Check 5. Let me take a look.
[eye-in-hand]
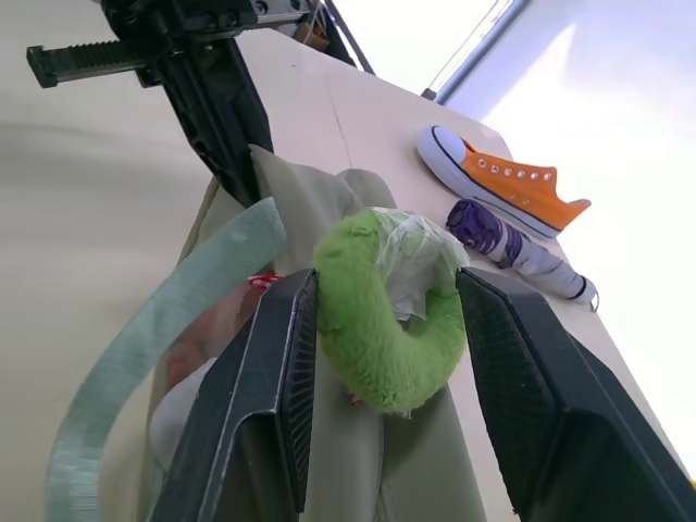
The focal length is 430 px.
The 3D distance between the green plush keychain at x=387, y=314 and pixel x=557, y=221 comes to 68 cm.
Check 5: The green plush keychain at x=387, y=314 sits 10 cm from the camera.
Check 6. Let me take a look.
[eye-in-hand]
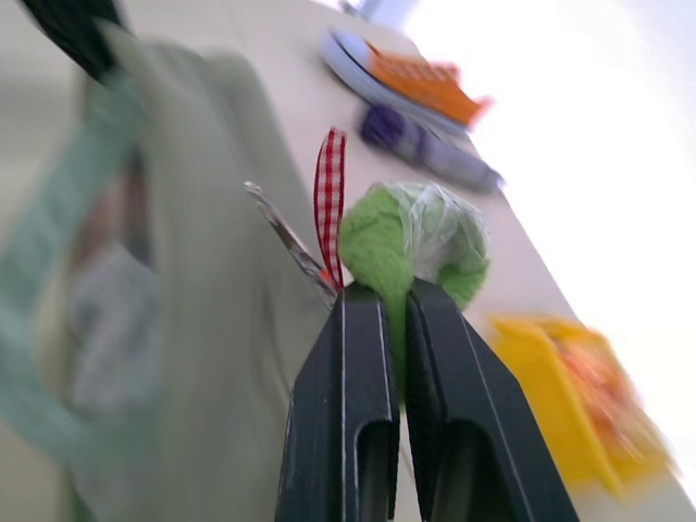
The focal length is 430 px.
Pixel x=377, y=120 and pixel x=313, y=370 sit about 51 cm from each other.
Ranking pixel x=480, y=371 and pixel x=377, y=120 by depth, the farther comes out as pixel x=377, y=120.
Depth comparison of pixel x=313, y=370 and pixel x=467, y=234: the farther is pixel x=467, y=234.
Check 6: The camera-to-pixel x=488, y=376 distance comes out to 6 cm.
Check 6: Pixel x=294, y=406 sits 6 cm from the camera.
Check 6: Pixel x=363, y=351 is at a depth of 7 cm.
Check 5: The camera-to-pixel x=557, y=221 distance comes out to 69 cm.
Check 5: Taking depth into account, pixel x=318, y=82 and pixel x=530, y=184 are 34 cm apart.
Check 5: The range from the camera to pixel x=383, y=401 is 10 cm.
